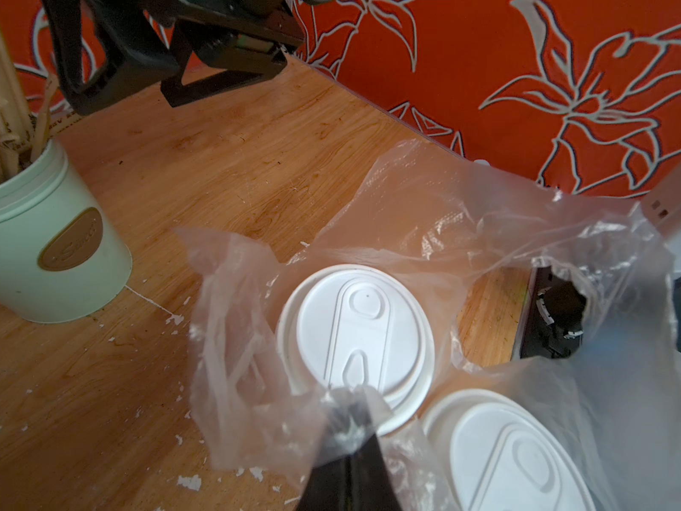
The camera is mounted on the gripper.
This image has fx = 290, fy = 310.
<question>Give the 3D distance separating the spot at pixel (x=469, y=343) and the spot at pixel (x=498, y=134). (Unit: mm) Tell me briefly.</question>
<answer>Roughly 458 millimeters.</answer>
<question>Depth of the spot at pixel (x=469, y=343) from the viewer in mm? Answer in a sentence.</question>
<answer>I'd say 367 millimeters.</answer>
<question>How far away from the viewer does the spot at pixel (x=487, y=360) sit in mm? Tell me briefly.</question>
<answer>Somewhere near 361 millimeters.</answer>
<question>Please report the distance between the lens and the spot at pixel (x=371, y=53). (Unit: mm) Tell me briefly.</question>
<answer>Approximately 645 millimeters.</answer>
